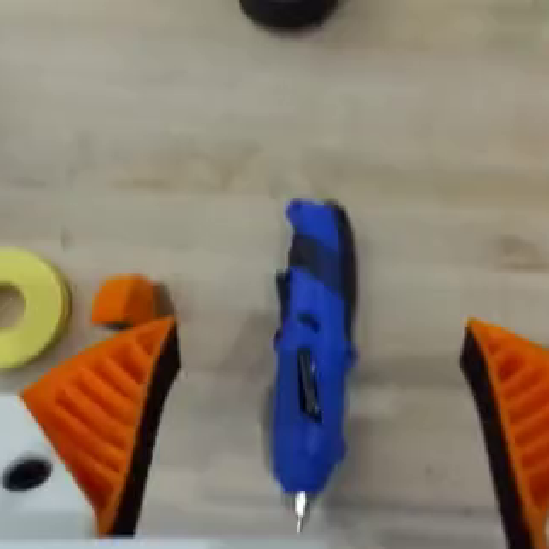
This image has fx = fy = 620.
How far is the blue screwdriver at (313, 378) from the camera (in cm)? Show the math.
Real span ≈ 21.2 cm
Opposite edges: (310, 507), (319, 204)
Apparent span = √((319 − 310)² + (507 − 204)²) = 303 px
Depth = focal length × real span / apparent span = 620 × 21.2 / 303 = 43.4 cm
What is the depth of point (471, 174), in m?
0.483
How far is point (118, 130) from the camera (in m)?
0.492
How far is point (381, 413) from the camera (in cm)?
45.0
